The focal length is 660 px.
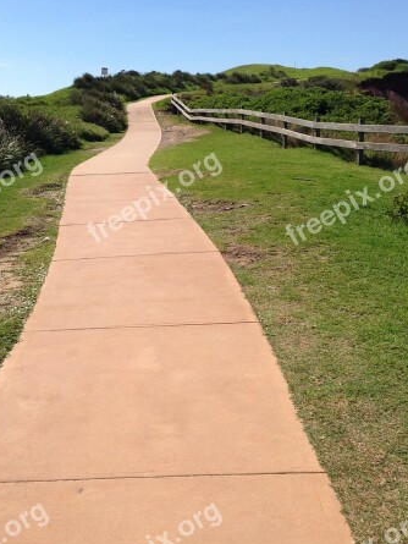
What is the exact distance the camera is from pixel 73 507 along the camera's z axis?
3.35 meters

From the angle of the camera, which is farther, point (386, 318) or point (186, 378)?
point (386, 318)

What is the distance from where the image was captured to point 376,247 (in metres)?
7.67

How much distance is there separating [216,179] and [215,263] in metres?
5.45

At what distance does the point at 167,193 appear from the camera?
11.6 m

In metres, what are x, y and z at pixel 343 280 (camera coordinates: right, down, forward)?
(1.40, 0.08, 6.62)

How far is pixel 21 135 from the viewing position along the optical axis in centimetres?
1867

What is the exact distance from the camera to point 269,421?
13.5 ft

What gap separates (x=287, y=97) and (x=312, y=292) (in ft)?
65.7

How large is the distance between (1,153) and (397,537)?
14142 mm

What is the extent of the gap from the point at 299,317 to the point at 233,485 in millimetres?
2450

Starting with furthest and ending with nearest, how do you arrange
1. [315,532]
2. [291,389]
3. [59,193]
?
[59,193] → [291,389] → [315,532]

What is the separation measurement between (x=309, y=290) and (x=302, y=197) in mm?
4105

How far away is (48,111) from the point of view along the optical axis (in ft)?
83.2

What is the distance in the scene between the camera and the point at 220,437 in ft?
13.0

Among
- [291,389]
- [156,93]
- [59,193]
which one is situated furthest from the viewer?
[156,93]

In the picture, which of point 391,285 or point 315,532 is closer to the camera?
point 315,532

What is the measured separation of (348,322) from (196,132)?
2048cm

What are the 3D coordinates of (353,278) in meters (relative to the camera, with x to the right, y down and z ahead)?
(1.51, 0.06, 6.68)

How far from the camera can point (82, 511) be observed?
332 cm

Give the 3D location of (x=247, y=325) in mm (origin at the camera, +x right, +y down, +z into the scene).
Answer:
(366, 452, 5583)

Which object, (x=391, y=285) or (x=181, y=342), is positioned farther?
(x=391, y=285)

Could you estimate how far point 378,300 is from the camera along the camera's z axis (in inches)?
238
